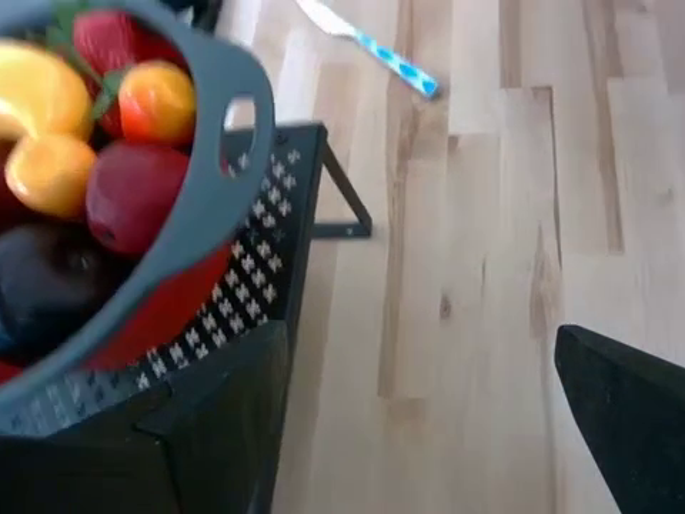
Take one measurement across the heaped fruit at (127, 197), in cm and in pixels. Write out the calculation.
True size ≈ 4.1 cm
Edges: (108, 247), (149, 145)
Apparent size = √((149 - 108)² + (247 - 145)²) = 110 px
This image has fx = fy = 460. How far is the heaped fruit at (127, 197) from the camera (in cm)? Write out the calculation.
Distance from the camera = focal length · true size / apparent size = 460 · 4.1 / 110 = 17.1 cm
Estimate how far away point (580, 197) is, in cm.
35.2
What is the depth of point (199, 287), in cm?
21.0
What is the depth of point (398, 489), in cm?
31.1
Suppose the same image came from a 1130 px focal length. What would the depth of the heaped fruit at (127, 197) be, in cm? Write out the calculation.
Distance from the camera = focal length · true size / apparent size = 1130 · 4.1 / 110 = 42.1 cm
